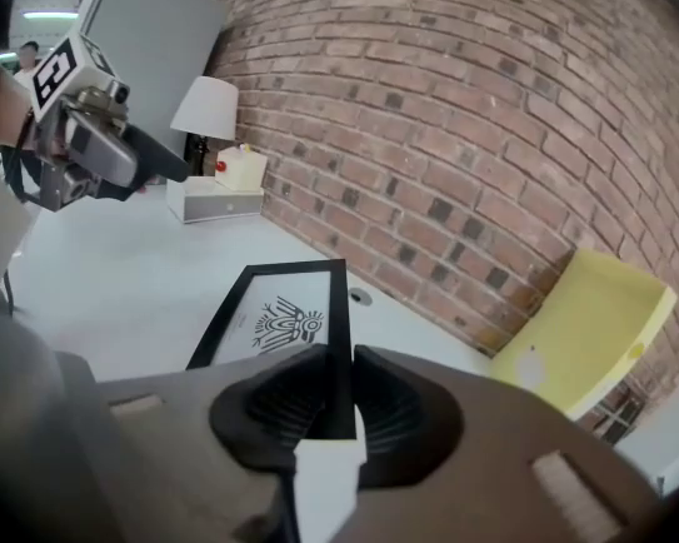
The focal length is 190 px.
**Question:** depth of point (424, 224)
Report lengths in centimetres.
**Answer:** 36.8 centimetres.

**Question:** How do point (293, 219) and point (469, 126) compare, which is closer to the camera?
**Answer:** Point (469, 126).

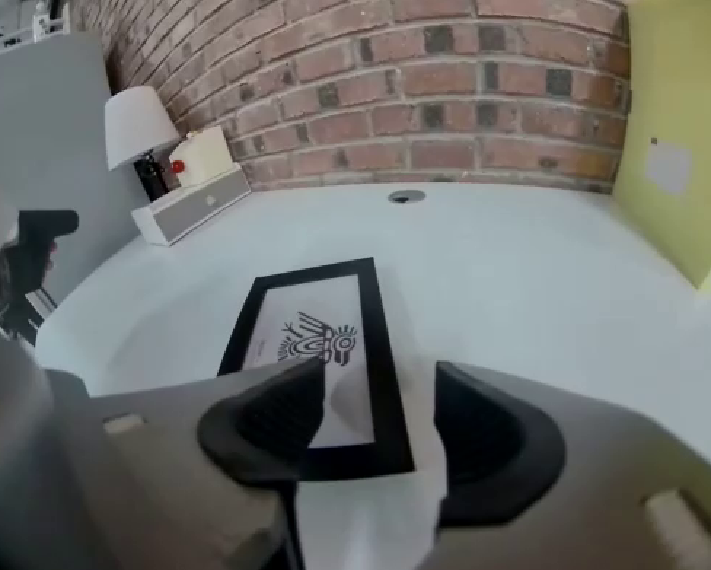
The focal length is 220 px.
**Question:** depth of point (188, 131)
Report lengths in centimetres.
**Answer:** 44.8 centimetres.

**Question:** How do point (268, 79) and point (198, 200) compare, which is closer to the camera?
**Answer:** Point (268, 79).

